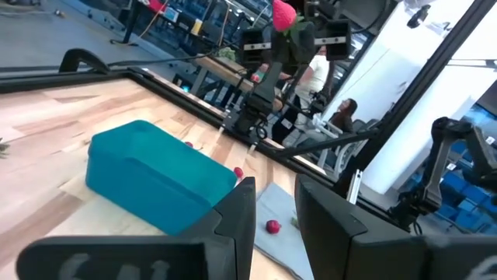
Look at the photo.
Figure out whether the grey sheet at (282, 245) lies left or right of the hand. right
How far in front of the end effector tip, along its axis, is the grey sheet, in centimetres? Digits only. 24.1
How far does the TCP still need to travel forward to reach the level of the small red cherry at (273, 225), in centimetres? Digits only. 26.2
wrist camera vertical offset from the gripper axis to the small red cherry at (273, 225)
I need it in centimetres. down by 22.7
